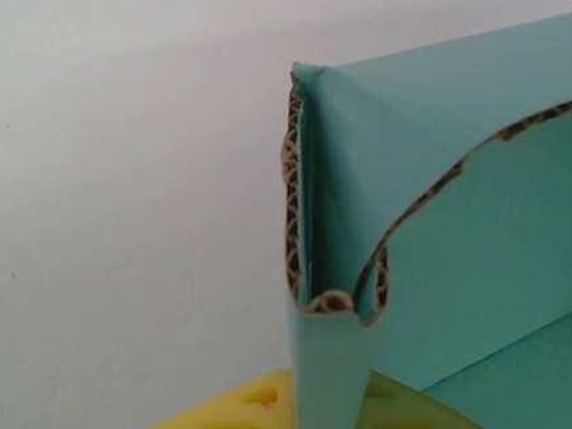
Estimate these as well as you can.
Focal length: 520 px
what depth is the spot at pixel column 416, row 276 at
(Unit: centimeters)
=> about 12.7 cm
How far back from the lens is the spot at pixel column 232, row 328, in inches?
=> about 7.1 in
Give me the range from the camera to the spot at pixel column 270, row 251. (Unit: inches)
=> about 7.5 in
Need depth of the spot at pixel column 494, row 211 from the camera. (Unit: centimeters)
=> about 12.6 cm
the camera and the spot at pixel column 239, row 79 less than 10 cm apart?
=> no
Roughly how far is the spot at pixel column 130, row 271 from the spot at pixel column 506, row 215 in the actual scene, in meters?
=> about 0.124 m
